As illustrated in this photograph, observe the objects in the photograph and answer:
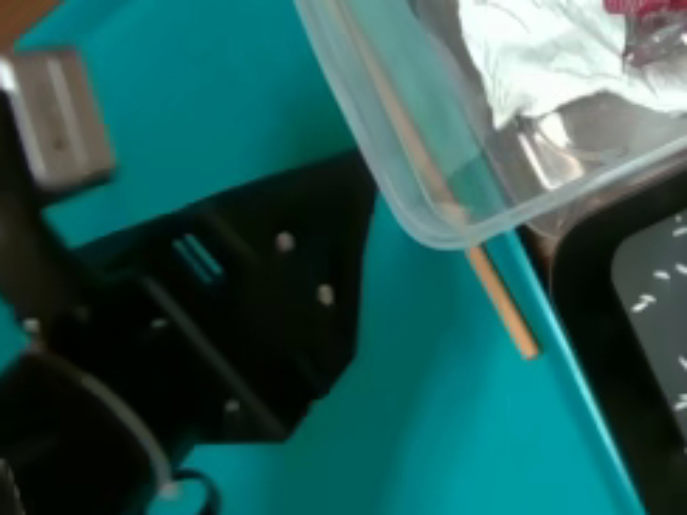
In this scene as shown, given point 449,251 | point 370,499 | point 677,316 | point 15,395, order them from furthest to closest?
point 370,499 > point 449,251 > point 677,316 > point 15,395

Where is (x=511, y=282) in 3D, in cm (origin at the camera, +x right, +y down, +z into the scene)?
(6.7, 1.0, 36.0)

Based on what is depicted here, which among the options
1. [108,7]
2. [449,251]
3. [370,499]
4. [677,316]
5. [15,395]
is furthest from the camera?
[108,7]

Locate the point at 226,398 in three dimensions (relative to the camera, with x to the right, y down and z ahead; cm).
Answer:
(-3.1, 3.8, 26.1)

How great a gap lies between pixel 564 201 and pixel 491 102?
3.73 inches

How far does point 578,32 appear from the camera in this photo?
324mm

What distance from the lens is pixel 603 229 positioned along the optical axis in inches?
13.17

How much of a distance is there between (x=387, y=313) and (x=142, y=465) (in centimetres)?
15.4

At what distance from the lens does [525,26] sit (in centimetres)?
33.5

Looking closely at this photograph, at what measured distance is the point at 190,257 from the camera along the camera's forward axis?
261 millimetres

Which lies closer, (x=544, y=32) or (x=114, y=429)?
(x=114, y=429)

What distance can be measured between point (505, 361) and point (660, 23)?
0.15m

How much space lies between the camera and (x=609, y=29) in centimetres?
31.5

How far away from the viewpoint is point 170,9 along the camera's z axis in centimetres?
45.0

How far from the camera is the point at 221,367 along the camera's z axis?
256 millimetres

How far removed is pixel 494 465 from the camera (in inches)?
14.60

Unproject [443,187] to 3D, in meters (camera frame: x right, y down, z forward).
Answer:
(0.033, -0.023, 0.294)

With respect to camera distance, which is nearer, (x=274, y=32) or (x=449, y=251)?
(x=449, y=251)

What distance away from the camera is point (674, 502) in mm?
327

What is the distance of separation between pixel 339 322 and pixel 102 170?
0.269 feet

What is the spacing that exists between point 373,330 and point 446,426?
5.1cm

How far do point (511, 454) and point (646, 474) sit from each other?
5.7 cm

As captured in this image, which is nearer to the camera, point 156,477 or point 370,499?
point 156,477
